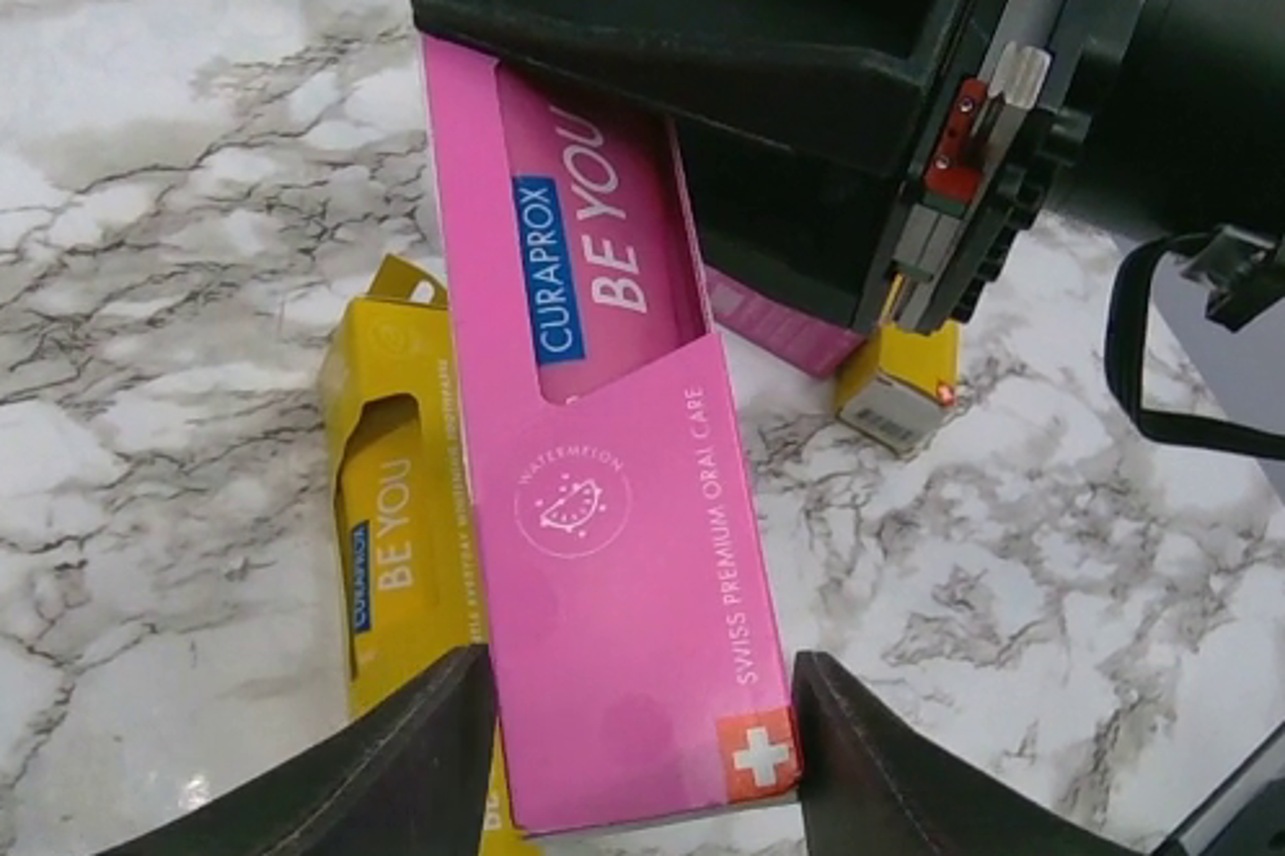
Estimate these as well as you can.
<question>With the pink carton at pixel (805, 340) as the fixed target, is the long magenta-pink carton at pixel (637, 658) moved down or up in the image?</question>
<answer>up</answer>
<question>Which way along the image's horizontal axis does the yellow carton at pixel (895, 386) need to go to meet the long magenta-pink carton at pixel (637, 658)? Reply with left or right.</question>
<answer>left</answer>
<question>Would you say the long magenta-pink carton at pixel (637, 658) is narrower than 0.7 inches? Yes or no?</question>
<answer>no</answer>
<question>Should the long magenta-pink carton at pixel (637, 658) go down or up in the frame in order to reach the yellow carton at pixel (895, 386)?</question>
<answer>up</answer>
<question>Is the pink carton at pixel (805, 340) closer to the camera than the long magenta-pink carton at pixel (637, 658)? Answer closer if so, farther if not.</question>
<answer>farther</answer>
